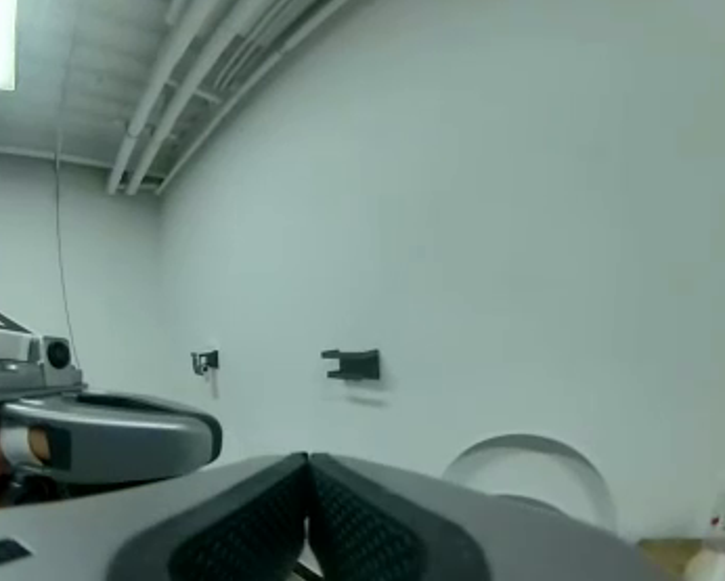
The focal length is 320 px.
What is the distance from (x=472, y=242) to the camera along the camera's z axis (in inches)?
31.88

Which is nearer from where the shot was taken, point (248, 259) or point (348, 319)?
point (348, 319)

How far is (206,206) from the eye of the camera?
1769 millimetres

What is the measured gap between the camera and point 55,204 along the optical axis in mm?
1722

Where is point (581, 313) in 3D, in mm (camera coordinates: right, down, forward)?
(482, 47, 642)

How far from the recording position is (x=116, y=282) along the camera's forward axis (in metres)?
2.023

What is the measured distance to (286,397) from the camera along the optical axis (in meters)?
1.235

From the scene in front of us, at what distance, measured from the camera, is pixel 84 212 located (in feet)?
6.230

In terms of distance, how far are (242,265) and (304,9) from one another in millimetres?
1263

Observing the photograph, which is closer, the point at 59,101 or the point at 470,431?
the point at 470,431

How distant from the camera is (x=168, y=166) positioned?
2.225 metres

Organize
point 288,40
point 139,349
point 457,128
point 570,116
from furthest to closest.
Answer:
point 139,349, point 288,40, point 457,128, point 570,116

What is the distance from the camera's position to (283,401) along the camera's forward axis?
1.245 m

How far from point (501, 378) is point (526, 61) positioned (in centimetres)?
81.5

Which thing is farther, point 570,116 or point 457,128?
point 457,128

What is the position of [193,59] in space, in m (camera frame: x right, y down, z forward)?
(-0.775, -1.139, 1.198)

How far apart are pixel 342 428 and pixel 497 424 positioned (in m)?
0.530

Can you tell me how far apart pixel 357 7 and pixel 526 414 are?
1.552m

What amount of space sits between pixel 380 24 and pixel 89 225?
246.4cm

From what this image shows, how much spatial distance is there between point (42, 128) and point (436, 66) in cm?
267.5

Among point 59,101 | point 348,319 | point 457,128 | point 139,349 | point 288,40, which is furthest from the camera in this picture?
point 139,349

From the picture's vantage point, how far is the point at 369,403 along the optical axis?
984mm

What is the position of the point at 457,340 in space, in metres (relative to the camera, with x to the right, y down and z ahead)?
(0.251, 0.130, 0.822)
